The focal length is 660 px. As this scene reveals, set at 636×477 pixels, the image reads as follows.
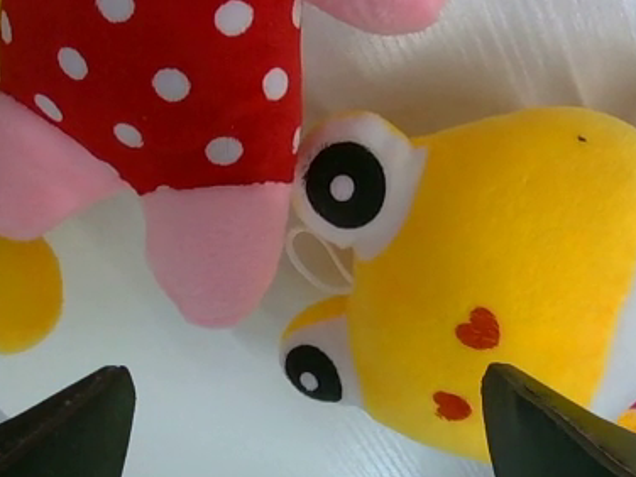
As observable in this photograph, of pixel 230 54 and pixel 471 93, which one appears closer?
pixel 230 54

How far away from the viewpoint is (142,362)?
0.857ft

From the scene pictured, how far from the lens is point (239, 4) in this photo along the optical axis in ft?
0.467

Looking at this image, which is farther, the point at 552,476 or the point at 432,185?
the point at 432,185

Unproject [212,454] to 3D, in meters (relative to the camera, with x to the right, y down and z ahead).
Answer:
(-0.047, 0.096, 0.287)

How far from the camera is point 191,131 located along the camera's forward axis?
0.153 metres

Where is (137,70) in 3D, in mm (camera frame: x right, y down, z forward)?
(-39, -36, 147)

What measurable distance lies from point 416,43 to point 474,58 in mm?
20

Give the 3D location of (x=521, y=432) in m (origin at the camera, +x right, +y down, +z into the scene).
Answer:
(0.037, 0.035, 0.119)

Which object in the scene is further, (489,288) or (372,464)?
(372,464)

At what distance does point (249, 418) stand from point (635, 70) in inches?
7.70

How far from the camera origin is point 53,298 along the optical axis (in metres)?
0.187

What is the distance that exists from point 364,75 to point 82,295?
0.130m

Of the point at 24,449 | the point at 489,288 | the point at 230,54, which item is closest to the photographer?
the point at 24,449

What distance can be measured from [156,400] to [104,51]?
6.56 inches

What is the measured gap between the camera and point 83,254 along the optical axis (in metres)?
0.237

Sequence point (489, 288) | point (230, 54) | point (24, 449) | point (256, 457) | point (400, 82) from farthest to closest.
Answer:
point (256, 457) > point (400, 82) > point (489, 288) > point (230, 54) > point (24, 449)

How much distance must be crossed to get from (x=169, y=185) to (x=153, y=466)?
0.175 meters

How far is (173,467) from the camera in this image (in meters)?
0.290

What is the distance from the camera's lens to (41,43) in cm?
15.2

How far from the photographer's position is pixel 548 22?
0.696ft

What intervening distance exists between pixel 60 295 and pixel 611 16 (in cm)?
18.8

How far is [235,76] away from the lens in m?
0.149
